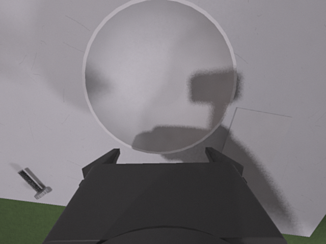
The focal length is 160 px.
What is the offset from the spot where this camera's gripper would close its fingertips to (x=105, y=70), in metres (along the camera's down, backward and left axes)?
(-0.085, -0.032, 0.066)

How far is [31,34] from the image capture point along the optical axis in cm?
19.5

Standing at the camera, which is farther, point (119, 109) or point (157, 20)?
point (119, 109)

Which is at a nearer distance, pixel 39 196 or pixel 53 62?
pixel 53 62

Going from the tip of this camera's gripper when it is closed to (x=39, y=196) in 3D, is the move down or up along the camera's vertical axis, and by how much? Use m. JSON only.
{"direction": "down", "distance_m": 0.091}

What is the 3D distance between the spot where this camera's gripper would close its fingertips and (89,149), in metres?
0.149

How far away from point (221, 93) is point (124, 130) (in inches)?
4.84

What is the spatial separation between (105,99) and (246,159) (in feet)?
0.737

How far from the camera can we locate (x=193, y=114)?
213mm

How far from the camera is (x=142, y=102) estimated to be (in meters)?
0.220

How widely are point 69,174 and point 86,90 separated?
0.170m

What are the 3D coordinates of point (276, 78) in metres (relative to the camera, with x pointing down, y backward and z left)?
(-0.058, -0.216, -0.151)

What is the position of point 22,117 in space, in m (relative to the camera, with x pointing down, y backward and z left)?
(-0.006, -0.230, 0.199)

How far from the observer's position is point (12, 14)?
0.188 m

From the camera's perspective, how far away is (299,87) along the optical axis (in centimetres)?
22.1

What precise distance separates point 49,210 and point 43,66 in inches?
57.14

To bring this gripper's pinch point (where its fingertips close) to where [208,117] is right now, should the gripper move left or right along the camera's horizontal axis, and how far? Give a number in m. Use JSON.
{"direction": "right", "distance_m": 0.055}

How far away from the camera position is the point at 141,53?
19.9 cm

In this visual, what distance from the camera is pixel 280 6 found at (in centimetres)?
18.8

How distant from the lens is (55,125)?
0.235 meters

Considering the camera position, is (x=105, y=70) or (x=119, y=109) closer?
(x=105, y=70)

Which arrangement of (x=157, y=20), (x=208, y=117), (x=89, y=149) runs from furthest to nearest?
(x=89, y=149) > (x=208, y=117) > (x=157, y=20)

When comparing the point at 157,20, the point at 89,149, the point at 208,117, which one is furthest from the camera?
the point at 89,149

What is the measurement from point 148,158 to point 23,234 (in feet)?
5.777

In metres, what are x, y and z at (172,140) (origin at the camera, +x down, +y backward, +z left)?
(0.024, -0.206, -0.012)

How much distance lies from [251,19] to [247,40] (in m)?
0.023

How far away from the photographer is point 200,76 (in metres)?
0.203
